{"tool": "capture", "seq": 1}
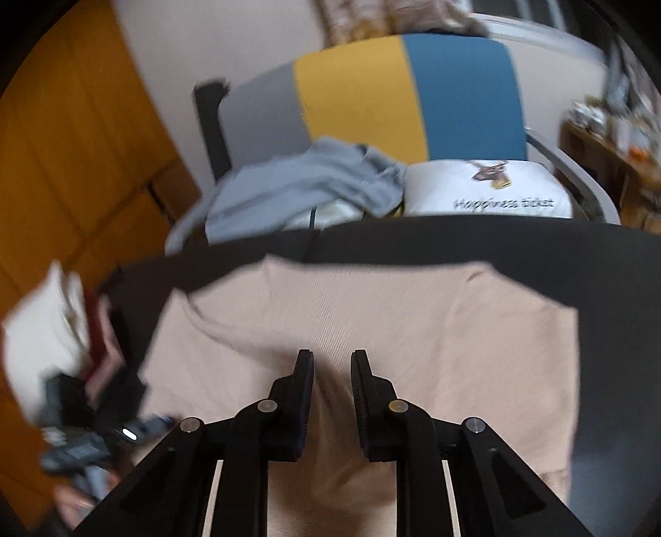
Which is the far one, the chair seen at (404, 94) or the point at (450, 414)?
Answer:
It's the chair seen at (404, 94).
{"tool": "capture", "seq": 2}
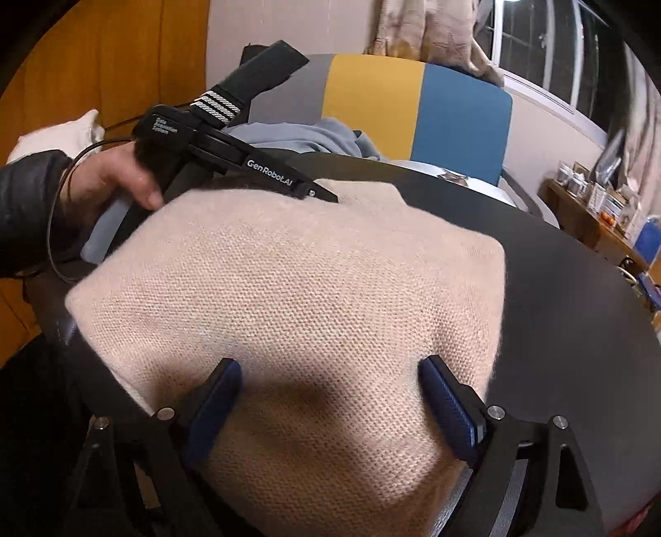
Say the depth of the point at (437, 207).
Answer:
I'd say 33.2 centimeters.
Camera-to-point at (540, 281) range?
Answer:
The depth is 23.3 centimeters.
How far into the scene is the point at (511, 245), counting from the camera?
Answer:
The camera is 28.3 centimeters from the point at (511, 245).
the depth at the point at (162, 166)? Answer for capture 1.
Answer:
About 104.9 centimeters.
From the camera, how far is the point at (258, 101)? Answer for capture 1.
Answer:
73.3 centimeters, roughly.
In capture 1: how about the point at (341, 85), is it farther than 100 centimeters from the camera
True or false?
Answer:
False
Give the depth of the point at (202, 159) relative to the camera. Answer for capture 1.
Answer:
It's about 118.4 centimeters away.
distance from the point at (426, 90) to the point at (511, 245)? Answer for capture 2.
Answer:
Roughly 82.6 centimeters.
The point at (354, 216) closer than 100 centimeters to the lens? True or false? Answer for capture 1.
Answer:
True
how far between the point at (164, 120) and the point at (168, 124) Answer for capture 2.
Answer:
Around 0.5 centimeters, point to point.
